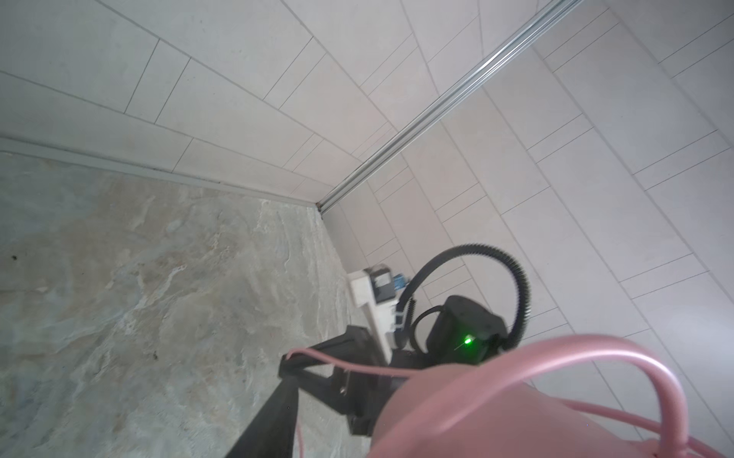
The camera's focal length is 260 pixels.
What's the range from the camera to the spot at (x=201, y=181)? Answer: ~51.9cm
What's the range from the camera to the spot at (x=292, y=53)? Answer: ~40.9cm
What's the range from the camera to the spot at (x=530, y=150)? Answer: ~61.7cm
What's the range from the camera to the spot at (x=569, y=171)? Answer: ~58.4cm
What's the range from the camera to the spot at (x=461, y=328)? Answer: ~24.6cm
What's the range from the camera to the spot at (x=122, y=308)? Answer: ~31.8cm
